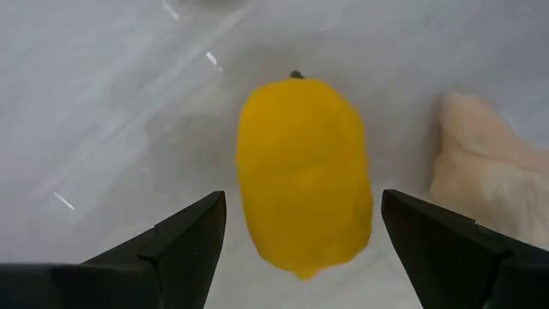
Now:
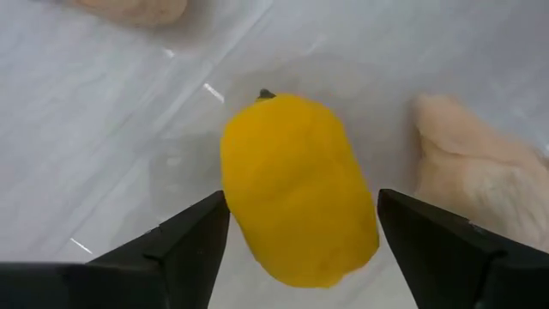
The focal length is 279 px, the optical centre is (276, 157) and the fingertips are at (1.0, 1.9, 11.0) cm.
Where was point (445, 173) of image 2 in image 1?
[463, 172]
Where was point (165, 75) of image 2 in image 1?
[168, 35]
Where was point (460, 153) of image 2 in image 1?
[481, 153]
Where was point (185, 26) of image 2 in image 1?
out of view
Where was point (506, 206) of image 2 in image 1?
[521, 209]
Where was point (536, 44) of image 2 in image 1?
out of view
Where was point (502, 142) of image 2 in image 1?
[524, 149]
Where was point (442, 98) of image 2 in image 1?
[470, 98]
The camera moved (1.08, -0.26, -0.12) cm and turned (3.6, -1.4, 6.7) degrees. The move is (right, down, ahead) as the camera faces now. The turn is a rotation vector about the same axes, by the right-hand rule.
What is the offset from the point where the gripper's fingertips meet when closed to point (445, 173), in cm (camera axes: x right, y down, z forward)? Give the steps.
In image 1: (463, 172)
Lens distortion: small
Corrected for the turn = (463, 172) rotated by (-3.6, 1.4, -6.7) degrees = (475, 167)
Disparity in x = 475 - 445 = 30 px
Pixels from centre = 475 - 276 = 199 px
Depth = (focal length · move right - pixels from centre · move ahead) / disparity = (279 · 1.08 - 199 · (-0.12)) / 30 = (301.32 - (-23.88)) / 30 = 325.2 / 30 = 10.8 cm
Right of the camera = (x - centre x) · depth / focal length = (445 - 276) · 10.8 / 279 = 6.5 cm
Down from the camera = (y - centre y) · depth / focal length = (173 - 157) · 10.8 / 279 = 0.6 cm
From the fingertips = (right, down, depth) - fingertips = (6.5, 0.6, 10.8) - (1.0, 1.9, 11.0) = (5.5, -1.3, -0.2) cm
Would closing now pinch that exact spot? no
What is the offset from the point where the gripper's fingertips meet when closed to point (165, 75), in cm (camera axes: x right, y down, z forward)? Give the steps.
In image 1: (168, 35)
Lens distortion: small
Corrected for the turn = (168, 35) rotated by (-3.6, 1.4, -6.7) degrees = (166, 69)
Disparity in y = 69 - 75 = -6 px, too small to triangulate
Depth by eye ≈ 11.6 cm
Right of the camera = (x - centre x) · depth / focal length = (165 - 276) · 11.6 / 279 = -4.6 cm
Down from the camera = (y - centre y) · depth / focal length = (75 - 157) · 11.6 / 279 = -3.4 cm
From the fingertips = (right, down, depth) - fingertips = (-4.6, -3.4, 11.6) - (1.0, 1.9, 11.0) = (-5.6, -5.3, 0.6) cm
Would closing now pinch that exact spot? no
